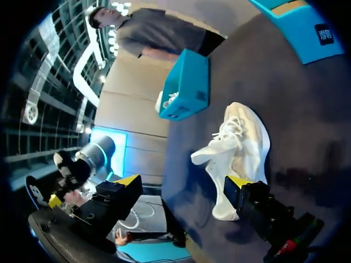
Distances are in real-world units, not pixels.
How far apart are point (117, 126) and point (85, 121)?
4033 millimetres

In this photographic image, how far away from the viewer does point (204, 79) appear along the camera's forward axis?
0.486m

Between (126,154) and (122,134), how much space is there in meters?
0.360

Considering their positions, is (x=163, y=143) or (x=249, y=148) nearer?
(x=249, y=148)

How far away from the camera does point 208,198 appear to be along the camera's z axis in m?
0.377

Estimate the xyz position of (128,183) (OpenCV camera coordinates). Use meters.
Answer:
(-0.046, 0.041, 0.083)

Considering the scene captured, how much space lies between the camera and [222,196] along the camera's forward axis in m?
0.220

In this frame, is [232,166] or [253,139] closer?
[232,166]

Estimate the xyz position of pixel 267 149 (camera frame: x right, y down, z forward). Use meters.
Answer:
(0.188, 0.033, 0.207)

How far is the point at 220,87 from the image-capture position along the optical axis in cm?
41.2

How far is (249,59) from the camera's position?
0.897 feet

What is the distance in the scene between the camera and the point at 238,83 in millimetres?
327

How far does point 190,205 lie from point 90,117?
569.9cm

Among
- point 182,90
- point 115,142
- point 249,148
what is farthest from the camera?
point 115,142

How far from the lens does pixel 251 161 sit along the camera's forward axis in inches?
7.40

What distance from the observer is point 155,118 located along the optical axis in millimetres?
2056

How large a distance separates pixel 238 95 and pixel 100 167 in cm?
51.7

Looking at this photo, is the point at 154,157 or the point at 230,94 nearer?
the point at 230,94

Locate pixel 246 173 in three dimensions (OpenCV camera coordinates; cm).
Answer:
(11.1, 6.8, 17.5)

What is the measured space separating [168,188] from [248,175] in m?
0.729

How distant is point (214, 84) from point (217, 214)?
1.544 ft

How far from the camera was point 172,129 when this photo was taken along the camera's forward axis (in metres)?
0.870

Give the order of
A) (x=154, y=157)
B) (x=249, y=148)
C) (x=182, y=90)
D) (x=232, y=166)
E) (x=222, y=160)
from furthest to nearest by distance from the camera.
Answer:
(x=154, y=157) → (x=182, y=90) → (x=222, y=160) → (x=249, y=148) → (x=232, y=166)
